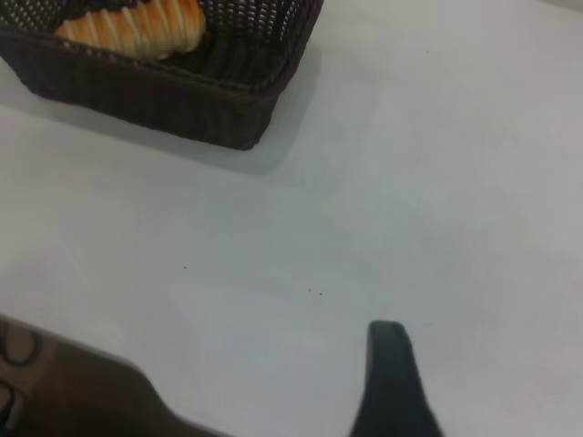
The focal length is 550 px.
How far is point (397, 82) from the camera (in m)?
0.599
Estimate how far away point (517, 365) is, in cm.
44.8
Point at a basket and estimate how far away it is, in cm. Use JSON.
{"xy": [154, 96], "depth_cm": 47.3}
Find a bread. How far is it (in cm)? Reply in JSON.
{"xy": [138, 28], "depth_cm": 53.3}
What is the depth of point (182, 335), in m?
0.443
